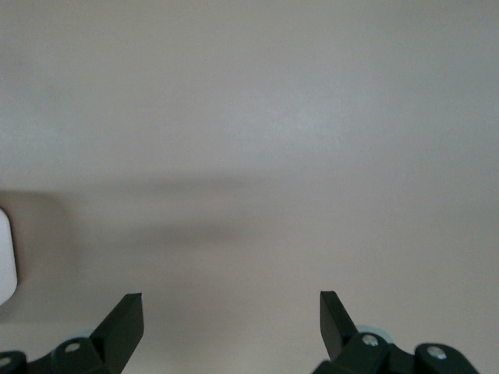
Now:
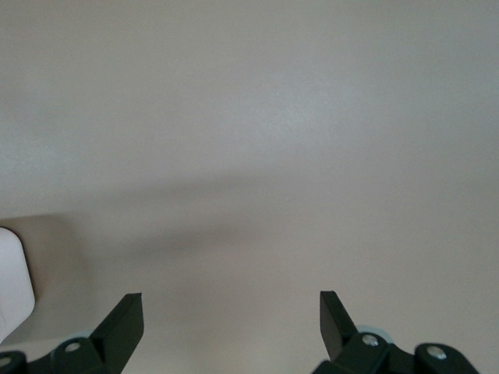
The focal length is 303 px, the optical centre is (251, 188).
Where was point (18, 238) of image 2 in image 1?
[6, 215]
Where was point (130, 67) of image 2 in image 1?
[142, 51]
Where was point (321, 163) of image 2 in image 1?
[328, 170]
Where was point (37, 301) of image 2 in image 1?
[19, 283]
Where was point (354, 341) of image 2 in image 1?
on the gripper
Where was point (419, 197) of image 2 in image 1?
[423, 216]
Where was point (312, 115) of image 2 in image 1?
[323, 121]
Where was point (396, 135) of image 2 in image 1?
[406, 150]
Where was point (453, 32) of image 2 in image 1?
[475, 52]
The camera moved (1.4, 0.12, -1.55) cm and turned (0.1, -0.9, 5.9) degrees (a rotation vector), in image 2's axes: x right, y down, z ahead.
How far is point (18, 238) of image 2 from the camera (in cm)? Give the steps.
Same point in image 1: (6, 215)
Lens distortion: small
Without the rotation = (6, 215) rotated by (-0.1, 0.9, -5.9) degrees = (18, 240)
Disparity in y = 240 - 238 = 2 px, too small to triangulate
Depth by eye ≈ 58.5 cm
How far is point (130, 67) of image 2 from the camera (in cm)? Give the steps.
Same point in image 1: (142, 51)
Lens distortion: small
Without the rotation = (142, 51) rotated by (-0.1, 0.9, -5.9) degrees = (134, 64)
Disparity in x = 134 - 130 = 4 px, too small to triangulate
Depth by eye ≈ 54.7 cm
